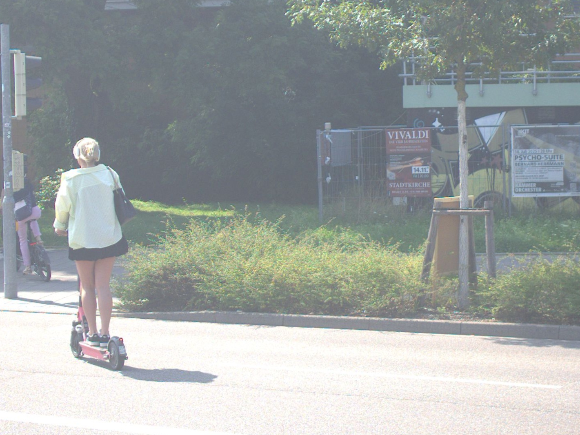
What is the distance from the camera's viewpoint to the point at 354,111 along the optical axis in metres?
33.1

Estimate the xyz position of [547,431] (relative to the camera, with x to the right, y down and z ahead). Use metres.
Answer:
(1.63, 1.34, 8.87)

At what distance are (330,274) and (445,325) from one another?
1716 mm

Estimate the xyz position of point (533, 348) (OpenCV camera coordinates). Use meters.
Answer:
(2.30, 1.24, 13.28)

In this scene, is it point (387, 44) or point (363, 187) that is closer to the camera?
point (387, 44)

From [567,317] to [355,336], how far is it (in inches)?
83.9

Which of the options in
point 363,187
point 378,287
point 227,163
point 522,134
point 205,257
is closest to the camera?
point 378,287

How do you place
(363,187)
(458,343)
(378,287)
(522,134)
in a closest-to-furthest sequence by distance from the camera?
1. (458,343)
2. (378,287)
3. (522,134)
4. (363,187)

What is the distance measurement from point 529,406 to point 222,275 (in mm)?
6289

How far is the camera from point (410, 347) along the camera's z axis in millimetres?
13264

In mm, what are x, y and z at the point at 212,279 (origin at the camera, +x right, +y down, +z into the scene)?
(-874, 693, 15665)

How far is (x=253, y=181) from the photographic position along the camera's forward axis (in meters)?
37.4

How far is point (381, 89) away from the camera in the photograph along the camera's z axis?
33.6m

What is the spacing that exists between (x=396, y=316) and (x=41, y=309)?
4666 millimetres

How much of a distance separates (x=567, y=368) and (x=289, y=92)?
17402 mm

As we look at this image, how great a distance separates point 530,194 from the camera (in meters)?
23.8

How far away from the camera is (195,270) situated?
629 inches

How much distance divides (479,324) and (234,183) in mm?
26870

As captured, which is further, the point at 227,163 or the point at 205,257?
the point at 227,163

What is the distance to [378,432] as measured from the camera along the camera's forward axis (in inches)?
344

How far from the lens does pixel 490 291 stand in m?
14.9

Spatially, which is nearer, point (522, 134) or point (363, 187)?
point (522, 134)

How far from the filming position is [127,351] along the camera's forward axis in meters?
11.5
